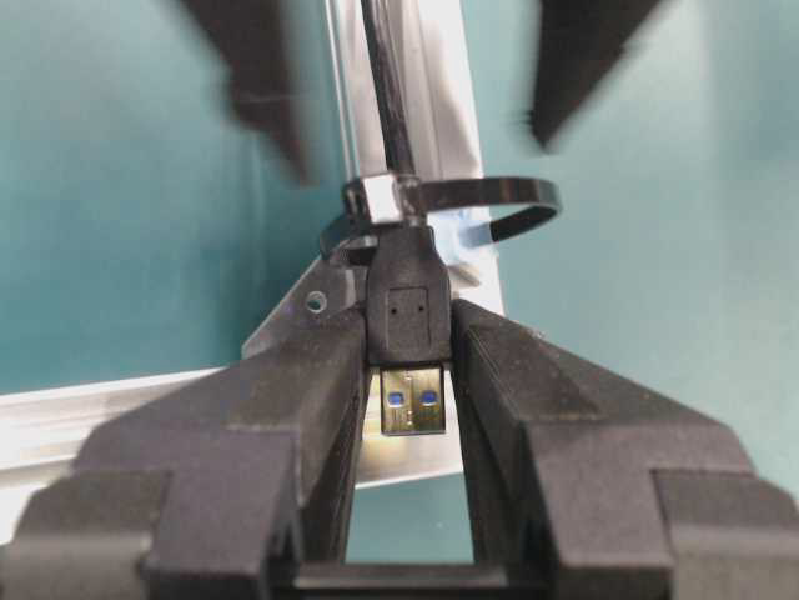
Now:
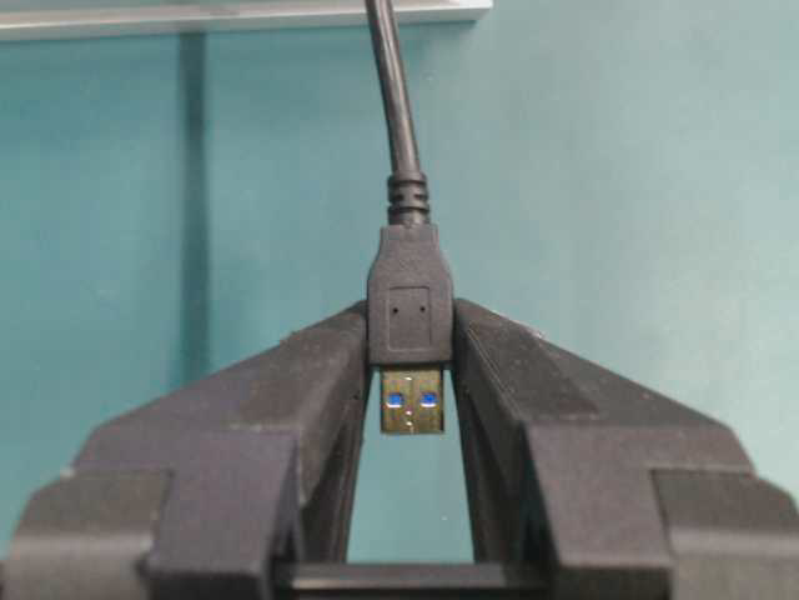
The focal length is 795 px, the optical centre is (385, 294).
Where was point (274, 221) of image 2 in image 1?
out of view
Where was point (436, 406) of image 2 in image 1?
moved
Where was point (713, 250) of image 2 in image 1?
out of view
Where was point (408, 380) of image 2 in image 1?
moved
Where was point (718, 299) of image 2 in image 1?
out of view
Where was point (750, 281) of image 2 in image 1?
out of view
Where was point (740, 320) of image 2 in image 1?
out of view
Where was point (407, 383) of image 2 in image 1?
moved
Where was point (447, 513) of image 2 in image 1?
out of view
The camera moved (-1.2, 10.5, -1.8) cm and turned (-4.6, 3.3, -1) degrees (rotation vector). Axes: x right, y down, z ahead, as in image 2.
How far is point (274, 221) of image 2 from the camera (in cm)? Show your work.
Same point in image 1: out of view, so can't triangulate
Depth ≈ 21.5 cm
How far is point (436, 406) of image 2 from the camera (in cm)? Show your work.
Same point in image 1: it moved, so can't triangulate
Depth ≈ 13.5 cm
